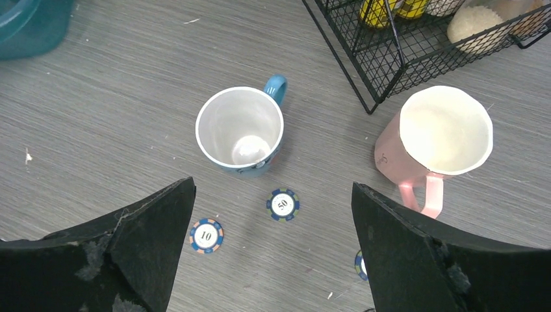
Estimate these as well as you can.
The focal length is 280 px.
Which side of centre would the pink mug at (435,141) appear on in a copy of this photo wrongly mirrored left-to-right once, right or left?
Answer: Left.
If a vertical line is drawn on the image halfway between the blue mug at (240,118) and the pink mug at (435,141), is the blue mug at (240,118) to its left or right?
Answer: Left.
